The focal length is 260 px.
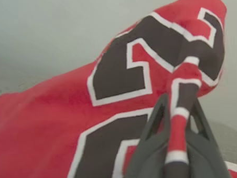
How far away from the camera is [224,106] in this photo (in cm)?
45.8

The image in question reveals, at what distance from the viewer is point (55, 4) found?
1.384 ft

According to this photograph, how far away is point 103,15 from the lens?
0.413 meters

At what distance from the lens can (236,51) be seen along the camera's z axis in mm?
389

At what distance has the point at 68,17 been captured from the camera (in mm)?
430

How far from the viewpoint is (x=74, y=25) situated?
0.435 meters
